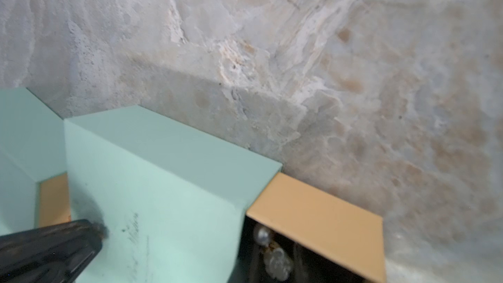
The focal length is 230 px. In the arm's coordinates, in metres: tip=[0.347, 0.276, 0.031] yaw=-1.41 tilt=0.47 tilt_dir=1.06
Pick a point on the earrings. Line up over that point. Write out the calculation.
Earrings: pixel (277, 260)
Spot straight below the gripper: (279, 250)
Gap right in the picture ≈ 0.001 m
Gap up in the picture ≈ 0.001 m
Picture right, in the arm's axes = (cos(yaw), sin(yaw)) = (cos(-1.41), sin(-1.41)) = (0.160, -0.987)
Picture up, in the arm's axes = (-sin(yaw), cos(yaw)) = (0.987, 0.160)
Move = gap right × picture right + gap up × picture up = 0.001 × (0.160, -0.987) + 0.001 × (0.987, 0.160) = (0.001, -0.001) m
New position = tip + move = (0.347, 0.276) + (0.001, -0.001) = (0.348, 0.275) m
Distance to move = √(0.001² + (-0.001)²) = 0.001 m
Lined up already (within 0.02 m)? 0.001 < 0.02, so yes
